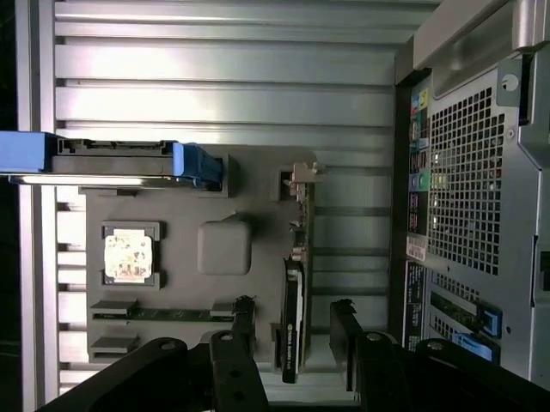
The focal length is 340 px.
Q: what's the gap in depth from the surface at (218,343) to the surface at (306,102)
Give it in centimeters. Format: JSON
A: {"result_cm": 22.2}
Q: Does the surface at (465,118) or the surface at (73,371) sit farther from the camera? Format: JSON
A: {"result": "surface at (73,371)"}
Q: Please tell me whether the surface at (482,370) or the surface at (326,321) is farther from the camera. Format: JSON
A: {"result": "surface at (326,321)"}
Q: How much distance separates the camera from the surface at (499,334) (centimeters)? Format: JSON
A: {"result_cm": 18.7}
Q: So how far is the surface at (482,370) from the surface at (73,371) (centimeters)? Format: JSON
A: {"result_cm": 37.8}
